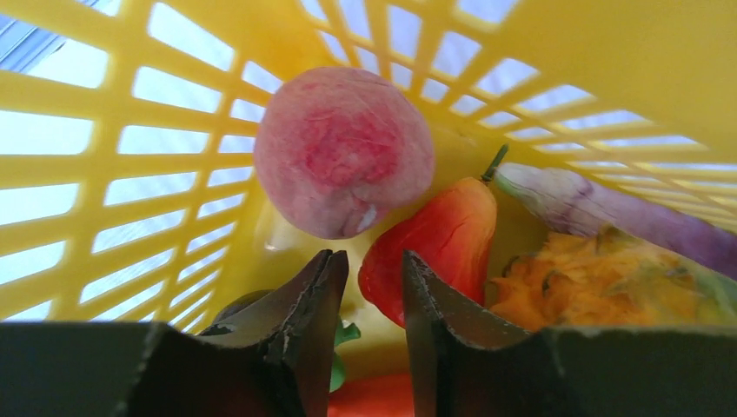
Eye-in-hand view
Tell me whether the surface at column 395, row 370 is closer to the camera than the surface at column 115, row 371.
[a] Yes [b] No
b

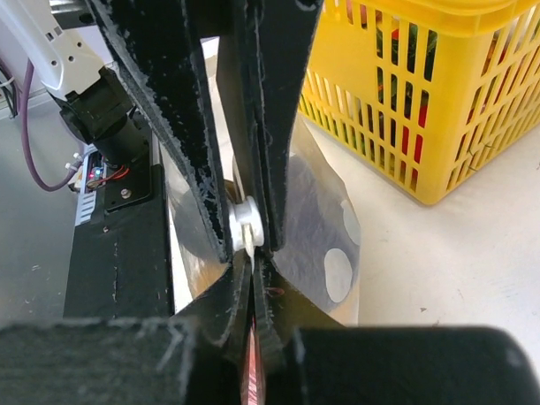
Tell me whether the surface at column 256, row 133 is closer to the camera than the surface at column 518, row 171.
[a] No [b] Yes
b

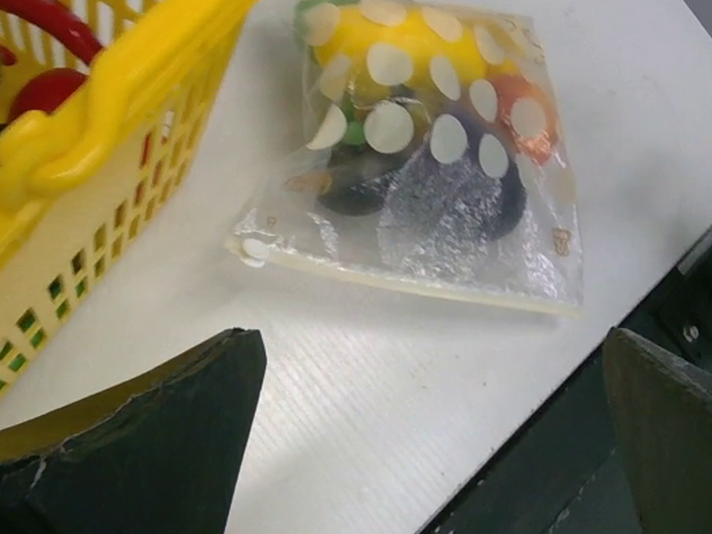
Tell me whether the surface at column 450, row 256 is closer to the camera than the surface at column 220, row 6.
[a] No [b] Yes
a

